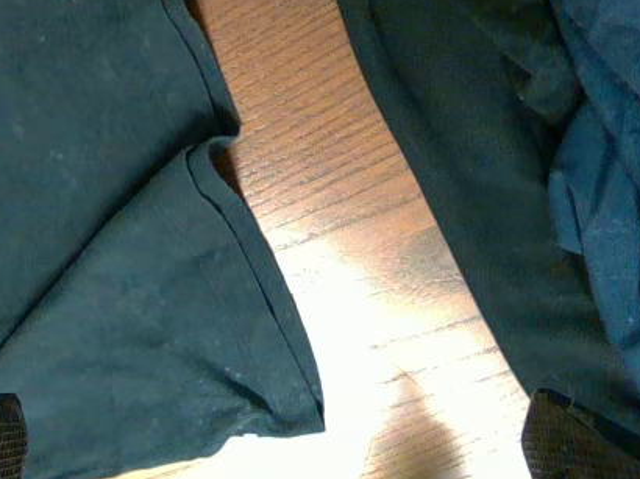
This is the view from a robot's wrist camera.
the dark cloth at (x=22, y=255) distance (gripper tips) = 0.224 meters.
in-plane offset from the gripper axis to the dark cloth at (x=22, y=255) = Left by 0.134 meters, then down by 0.045 meters.
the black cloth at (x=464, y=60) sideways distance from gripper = Right by 0.082 meters.
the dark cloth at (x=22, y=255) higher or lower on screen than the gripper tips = Higher.
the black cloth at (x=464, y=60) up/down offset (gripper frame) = Up by 0.055 meters.
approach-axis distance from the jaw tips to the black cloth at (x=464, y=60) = 0.157 meters.
